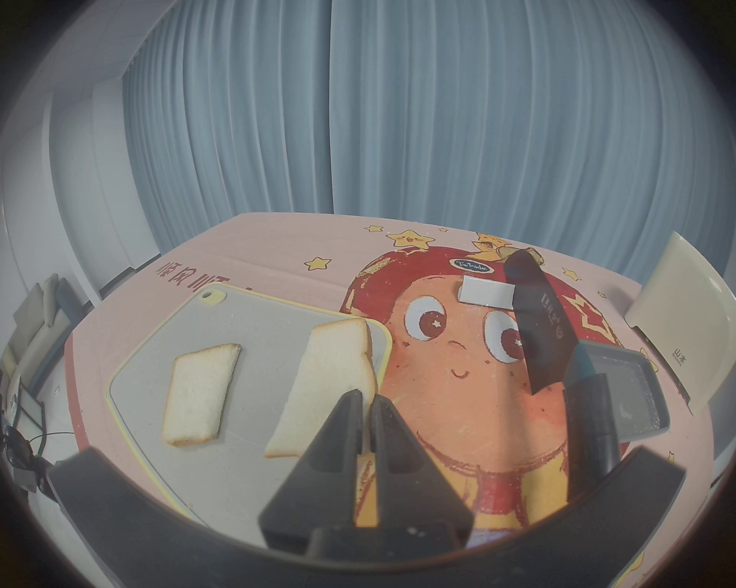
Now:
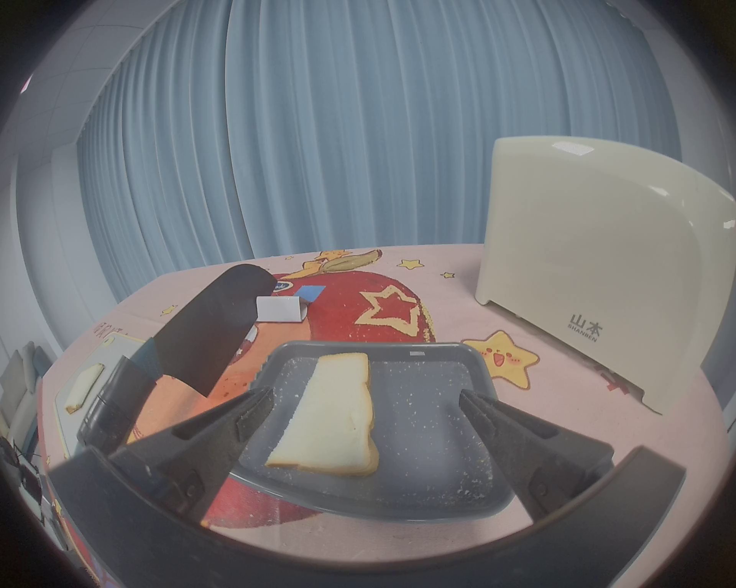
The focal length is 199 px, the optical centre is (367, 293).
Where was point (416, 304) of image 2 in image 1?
[602, 317]
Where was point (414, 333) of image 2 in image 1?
[614, 341]
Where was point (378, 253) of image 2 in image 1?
[537, 253]
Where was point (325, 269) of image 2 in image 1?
[507, 258]
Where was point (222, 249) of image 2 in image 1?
[294, 196]
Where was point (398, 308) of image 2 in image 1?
[595, 318]
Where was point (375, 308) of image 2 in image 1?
[584, 315]
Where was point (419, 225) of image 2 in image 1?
[514, 218]
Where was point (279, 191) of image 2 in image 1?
[379, 148]
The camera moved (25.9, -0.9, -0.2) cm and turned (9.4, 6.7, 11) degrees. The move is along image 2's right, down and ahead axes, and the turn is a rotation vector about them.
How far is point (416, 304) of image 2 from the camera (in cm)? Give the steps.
In image 1: (602, 317)
Lens distortion: too large to triangulate
Depth by eye ≈ 20.9 cm
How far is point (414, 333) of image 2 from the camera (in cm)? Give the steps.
In image 1: (614, 341)
Lens distortion: too large to triangulate
Depth by eye ≈ 17.1 cm
